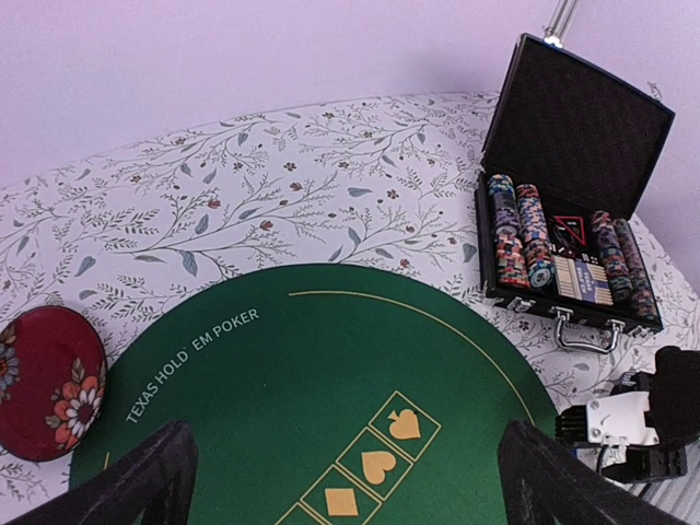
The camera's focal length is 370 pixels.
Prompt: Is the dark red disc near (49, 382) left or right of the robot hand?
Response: left

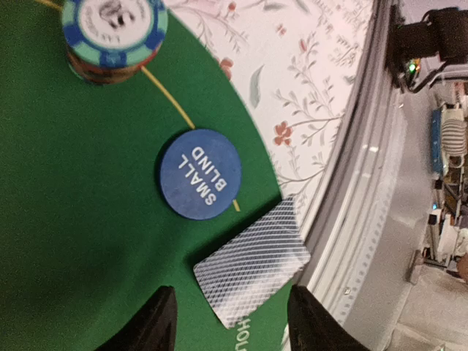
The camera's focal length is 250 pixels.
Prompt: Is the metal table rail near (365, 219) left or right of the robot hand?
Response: right

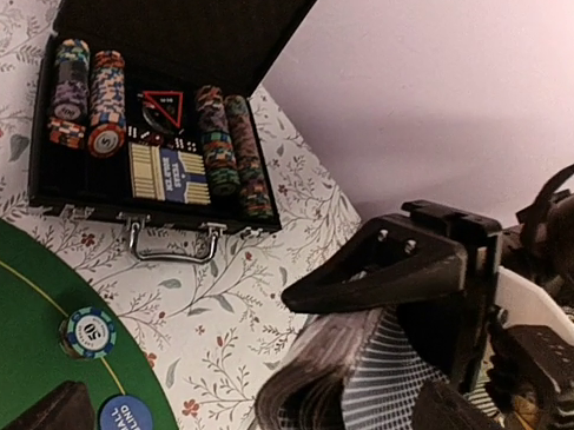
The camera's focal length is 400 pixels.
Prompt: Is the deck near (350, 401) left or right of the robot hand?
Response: right

